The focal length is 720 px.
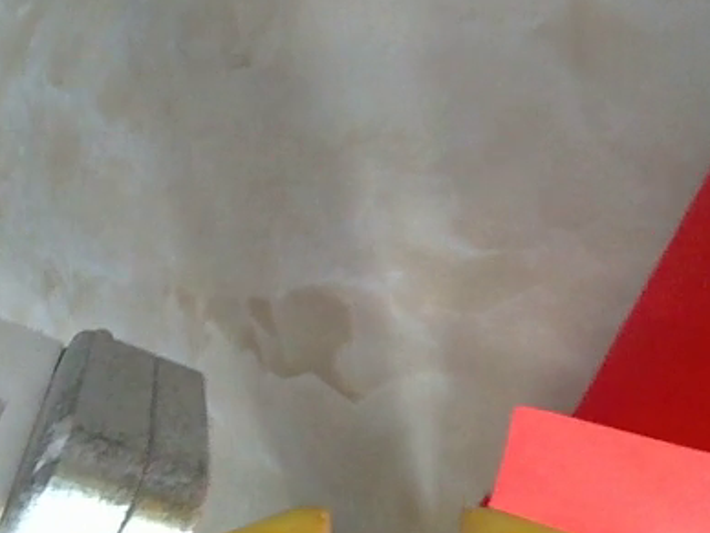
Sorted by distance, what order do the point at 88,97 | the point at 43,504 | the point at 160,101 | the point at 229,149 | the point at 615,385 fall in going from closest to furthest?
the point at 43,504, the point at 615,385, the point at 229,149, the point at 160,101, the point at 88,97

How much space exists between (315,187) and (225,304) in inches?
2.04

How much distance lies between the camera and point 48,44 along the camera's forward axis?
0.915 ft

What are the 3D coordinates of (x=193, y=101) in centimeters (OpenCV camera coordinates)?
(-4.8, -4.9, 21.9)

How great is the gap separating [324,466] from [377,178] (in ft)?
0.255

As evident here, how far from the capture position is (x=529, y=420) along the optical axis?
144 millimetres

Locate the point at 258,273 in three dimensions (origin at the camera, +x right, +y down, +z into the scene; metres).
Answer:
(-0.027, 0.002, 0.204)

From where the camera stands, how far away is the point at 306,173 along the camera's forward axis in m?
0.187

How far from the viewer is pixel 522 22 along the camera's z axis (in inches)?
5.56

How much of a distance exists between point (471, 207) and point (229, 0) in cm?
9.9

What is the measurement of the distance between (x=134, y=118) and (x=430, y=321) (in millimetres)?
134

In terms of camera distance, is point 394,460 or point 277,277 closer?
point 394,460

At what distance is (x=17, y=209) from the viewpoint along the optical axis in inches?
12.26

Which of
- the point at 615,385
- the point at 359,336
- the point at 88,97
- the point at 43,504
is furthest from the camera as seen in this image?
the point at 88,97

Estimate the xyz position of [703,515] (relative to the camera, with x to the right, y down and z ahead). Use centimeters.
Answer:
(5.3, 3.8, 10.5)

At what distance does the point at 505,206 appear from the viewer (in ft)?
0.483

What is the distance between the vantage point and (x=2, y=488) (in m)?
0.103

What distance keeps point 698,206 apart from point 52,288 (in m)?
0.253

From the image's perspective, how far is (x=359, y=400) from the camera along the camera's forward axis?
0.594 feet

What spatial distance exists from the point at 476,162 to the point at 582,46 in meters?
0.032

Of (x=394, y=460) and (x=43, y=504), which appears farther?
(x=394, y=460)

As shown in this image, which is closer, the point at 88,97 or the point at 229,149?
the point at 229,149

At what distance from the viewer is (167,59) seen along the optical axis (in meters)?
0.226
